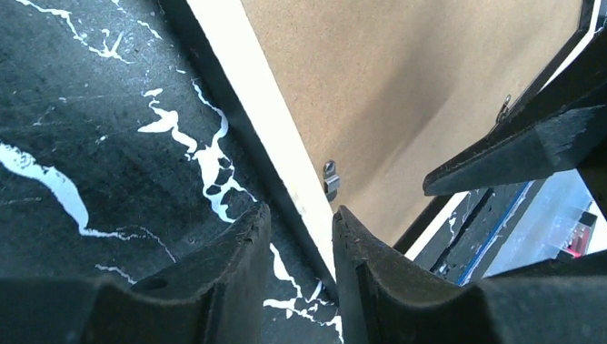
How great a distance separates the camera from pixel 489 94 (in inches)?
10.58

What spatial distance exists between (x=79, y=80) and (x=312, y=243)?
4.77 inches

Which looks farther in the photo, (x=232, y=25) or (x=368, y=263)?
(x=232, y=25)

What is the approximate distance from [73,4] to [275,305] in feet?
0.546

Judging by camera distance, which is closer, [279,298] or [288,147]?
[288,147]

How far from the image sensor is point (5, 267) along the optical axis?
0.115m

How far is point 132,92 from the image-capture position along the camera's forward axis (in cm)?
12.0

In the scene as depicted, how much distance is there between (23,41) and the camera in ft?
0.320

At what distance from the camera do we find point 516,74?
0.288m

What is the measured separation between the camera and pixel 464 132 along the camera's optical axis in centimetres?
26.6

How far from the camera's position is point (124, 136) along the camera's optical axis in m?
0.124

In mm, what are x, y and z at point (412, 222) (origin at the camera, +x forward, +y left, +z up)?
(265, -74, -34)

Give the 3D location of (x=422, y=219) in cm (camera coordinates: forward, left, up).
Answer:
(26.7, -8.1, -3.2)

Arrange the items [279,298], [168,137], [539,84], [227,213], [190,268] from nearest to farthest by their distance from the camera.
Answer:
[190,268]
[168,137]
[227,213]
[279,298]
[539,84]

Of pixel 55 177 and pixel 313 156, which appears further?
pixel 313 156

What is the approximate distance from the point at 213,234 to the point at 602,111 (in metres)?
0.162

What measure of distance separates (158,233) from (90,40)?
0.232 feet

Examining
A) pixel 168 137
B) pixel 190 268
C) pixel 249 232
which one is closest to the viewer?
pixel 190 268

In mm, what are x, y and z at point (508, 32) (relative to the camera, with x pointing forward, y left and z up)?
(251, -134, 91)

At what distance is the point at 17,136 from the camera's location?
4.11 inches

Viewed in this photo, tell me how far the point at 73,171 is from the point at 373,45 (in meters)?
0.126

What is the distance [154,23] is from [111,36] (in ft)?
0.043

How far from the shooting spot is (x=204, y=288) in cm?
7.0
